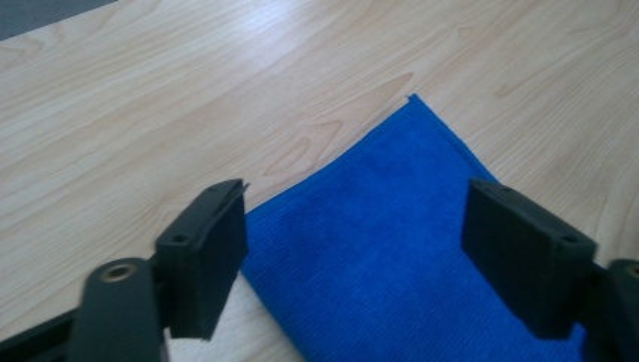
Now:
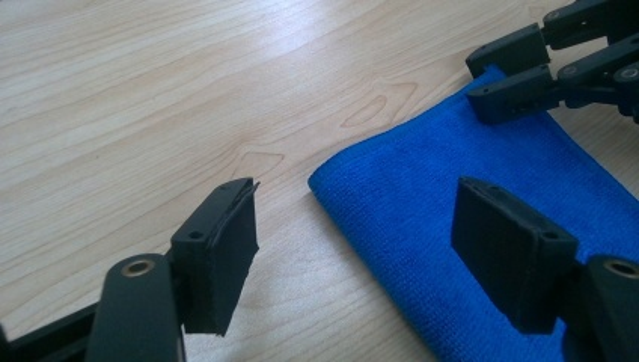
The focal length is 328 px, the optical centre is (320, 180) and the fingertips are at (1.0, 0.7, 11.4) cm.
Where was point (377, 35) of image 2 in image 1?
[304, 73]
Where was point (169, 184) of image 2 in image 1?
[90, 253]
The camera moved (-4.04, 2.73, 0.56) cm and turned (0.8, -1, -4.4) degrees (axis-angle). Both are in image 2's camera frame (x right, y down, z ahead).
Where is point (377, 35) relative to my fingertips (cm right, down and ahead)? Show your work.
In image 1: (304, 73)
Lens distortion: small
With the camera's turn undone = (304, 73) rotated by (-0.8, 1, 4.4) degrees = (318, 77)
Shift in x = 318 − 377 = -59 px
Pixels from centre = 318 − 320 = -2 px
Depth = (focal length × move right − pixels from centre × move ahead) ÷ shift = (328 × (-4.04) − (-2) × 0.56) ÷ (-59) = (-1325.12 − (-1.12)) ÷ (-59) = -1324 ÷ (-59) = 22.4 cm
Right of the camera = (x − centre x) × depth ÷ focal length = (377 − 320) × 22.4 ÷ 328 = 3.9 cm
Down from the camera = (y − centre y) × depth ÷ focal length = (35 − 180) × 22.4 ÷ 328 = -9.9 cm
From the fingertips = (right, down, depth) − fingertips = (3.9, -9.9, 22.4) − (1.0, 0.7, 11.4) = (2.9, -10.6, 11.0) cm
Would the fingertips close on that exact spot? no
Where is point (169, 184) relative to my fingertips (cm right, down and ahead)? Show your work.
In image 1: (90, 253)
Lens distortion: small
With the camera's turn undone = (90, 253) rotated by (-0.8, 1, 4.4) degrees = (93, 239)
Shift in x = 93 − 169 = -76 px
Pixels from centre = 93 − 320 = -227 px
Depth = (focal length × move right − pixels from centre × move ahead) ÷ shift = (328 × (-4.04) − (-227) × 0.56) ÷ (-76) = (-1325.12 − (-127.12)) ÷ (-76) = -1198 ÷ (-76) = 15.8 cm
Right of the camera = (x − centre x) × depth ÷ focal length = (169 − 320) × 15.8 ÷ 328 = -7.3 cm
Down from the camera = (y − centre y) × depth ÷ focal length = (184 − 180) × 15.8 ÷ 328 = 0.2 cm
From the fingertips = (right, down, depth) − fingertips = (-7.3, 0.2, 15.8) − (1.0, 0.7, 11.4) = (-8.3, -0.5, 4.4) cm
Would the fingertips close on that exact spot? no
